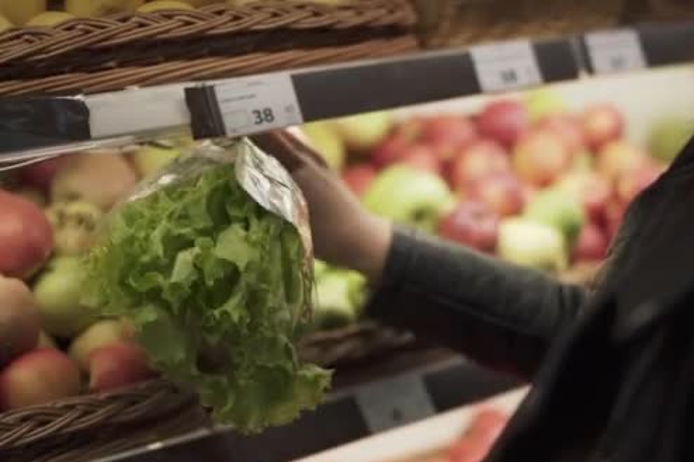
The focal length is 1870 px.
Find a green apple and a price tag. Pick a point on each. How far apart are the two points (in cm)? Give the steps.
Green apple: at (409, 197), depth ~ 204.6 cm
Price tag: at (257, 104), depth ~ 159.4 cm
Difference across the image ~ 14.3 cm
Depth difference = 204.6 - 159.4 = 45.2 cm
Distance = sqrt(difference across the image**2 + depth difference**2) = sqrt(14.3**2 + 45.2**2) = 47.4 cm
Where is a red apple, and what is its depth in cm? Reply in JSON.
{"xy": [117, 367], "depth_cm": 162.9}
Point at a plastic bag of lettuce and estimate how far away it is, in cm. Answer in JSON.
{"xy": [217, 282], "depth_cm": 153.2}
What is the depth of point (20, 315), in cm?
160.3
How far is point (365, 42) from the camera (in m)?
1.780
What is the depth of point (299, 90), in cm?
163.2
